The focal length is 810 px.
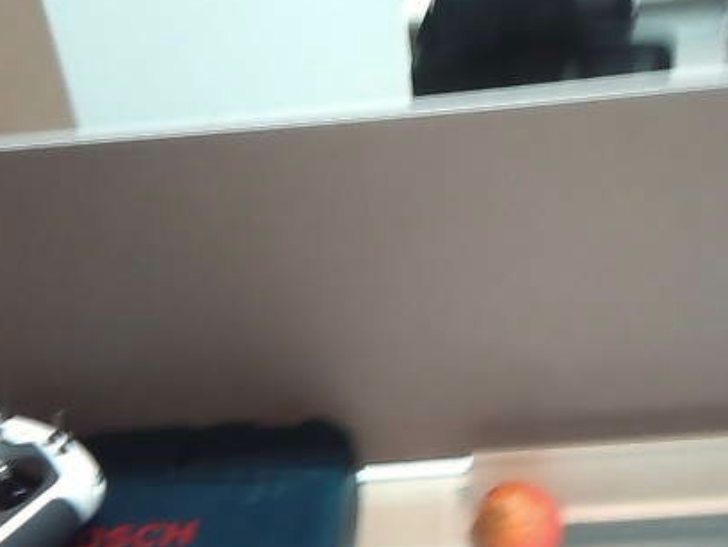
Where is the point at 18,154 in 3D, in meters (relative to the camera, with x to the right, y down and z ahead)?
(-0.253, -0.088, 0.624)

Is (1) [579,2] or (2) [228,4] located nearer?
(2) [228,4]

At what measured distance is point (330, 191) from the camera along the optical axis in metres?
0.615

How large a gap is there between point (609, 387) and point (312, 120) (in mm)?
334

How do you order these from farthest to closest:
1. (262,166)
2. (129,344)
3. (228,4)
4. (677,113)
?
(228,4)
(129,344)
(262,166)
(677,113)

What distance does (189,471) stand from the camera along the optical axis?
0.666 m

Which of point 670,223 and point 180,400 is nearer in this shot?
point 670,223

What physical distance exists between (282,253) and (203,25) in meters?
1.335

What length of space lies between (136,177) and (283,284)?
0.136 m

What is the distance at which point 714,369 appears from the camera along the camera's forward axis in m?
0.660

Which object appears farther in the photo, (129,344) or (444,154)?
(129,344)

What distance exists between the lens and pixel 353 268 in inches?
25.33

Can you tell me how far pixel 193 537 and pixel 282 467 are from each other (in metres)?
0.089

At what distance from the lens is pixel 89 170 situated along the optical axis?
0.625 m

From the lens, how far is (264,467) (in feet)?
2.158

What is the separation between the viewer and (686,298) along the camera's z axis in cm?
63.2

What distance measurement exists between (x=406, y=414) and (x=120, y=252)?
0.894 ft

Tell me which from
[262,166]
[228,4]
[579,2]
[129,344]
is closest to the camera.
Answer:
[262,166]

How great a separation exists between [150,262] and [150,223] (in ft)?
0.113

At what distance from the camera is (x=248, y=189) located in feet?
2.036

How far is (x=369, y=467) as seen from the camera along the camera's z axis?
0.738 metres

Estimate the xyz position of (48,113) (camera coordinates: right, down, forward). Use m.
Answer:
(-0.691, -0.353, 1.865)

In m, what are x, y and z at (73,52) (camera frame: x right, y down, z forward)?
(-0.635, -0.485, 1.858)
